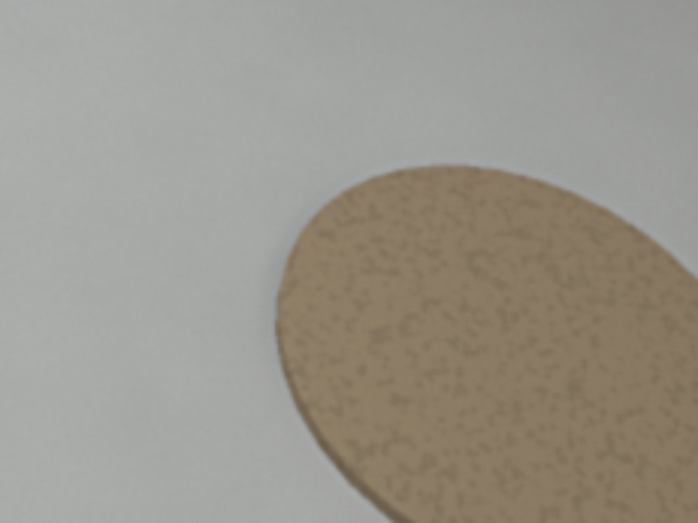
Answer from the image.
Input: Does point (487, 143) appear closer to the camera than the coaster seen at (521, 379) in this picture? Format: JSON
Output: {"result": false}
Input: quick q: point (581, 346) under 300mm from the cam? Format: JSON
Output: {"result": true}
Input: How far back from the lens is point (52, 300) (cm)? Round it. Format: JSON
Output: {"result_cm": 16}
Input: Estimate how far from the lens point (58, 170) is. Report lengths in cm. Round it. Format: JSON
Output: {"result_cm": 18}
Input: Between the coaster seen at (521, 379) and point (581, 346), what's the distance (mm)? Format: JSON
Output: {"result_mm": 17}
